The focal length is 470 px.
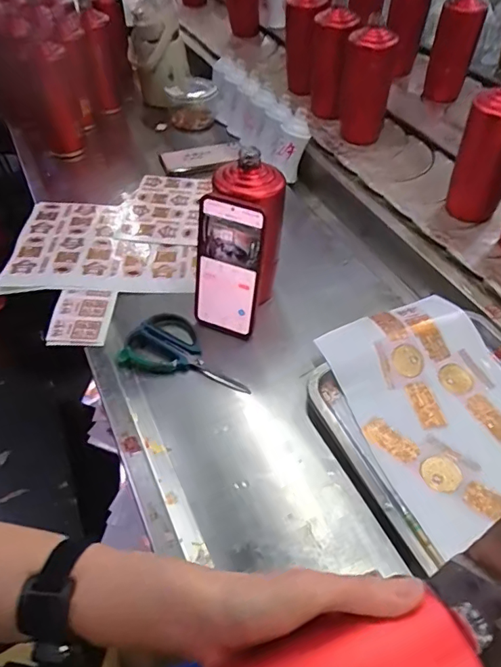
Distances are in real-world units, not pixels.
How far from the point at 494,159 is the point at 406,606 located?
0.65 metres

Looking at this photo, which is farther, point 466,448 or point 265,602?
point 466,448

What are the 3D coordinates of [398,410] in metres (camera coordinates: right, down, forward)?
(0.167, 0.087, 0.525)

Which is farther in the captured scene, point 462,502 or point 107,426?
point 107,426

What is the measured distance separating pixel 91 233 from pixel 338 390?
460 mm

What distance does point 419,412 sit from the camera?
0.52 meters

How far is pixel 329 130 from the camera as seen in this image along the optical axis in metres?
0.96

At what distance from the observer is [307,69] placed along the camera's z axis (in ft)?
3.46

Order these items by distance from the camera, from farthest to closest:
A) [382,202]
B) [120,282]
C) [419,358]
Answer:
[382,202] → [120,282] → [419,358]

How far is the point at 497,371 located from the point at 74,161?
0.83m

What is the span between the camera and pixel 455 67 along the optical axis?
103.2 centimetres

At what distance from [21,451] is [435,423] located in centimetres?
95.2

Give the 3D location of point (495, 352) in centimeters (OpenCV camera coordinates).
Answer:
(29.8, 2.4, 56.5)

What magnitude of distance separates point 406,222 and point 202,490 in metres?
0.53

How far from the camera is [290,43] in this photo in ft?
3.51

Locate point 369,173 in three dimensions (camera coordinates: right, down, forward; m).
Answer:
(0.216, -0.290, 0.866)

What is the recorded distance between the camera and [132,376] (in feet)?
1.86

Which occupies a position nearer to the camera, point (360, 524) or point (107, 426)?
point (360, 524)

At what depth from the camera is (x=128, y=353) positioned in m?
0.57

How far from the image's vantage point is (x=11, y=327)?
107.2 centimetres

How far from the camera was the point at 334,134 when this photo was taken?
948 mm

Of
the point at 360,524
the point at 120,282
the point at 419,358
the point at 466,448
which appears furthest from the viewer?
the point at 120,282

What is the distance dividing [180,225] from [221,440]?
0.41m
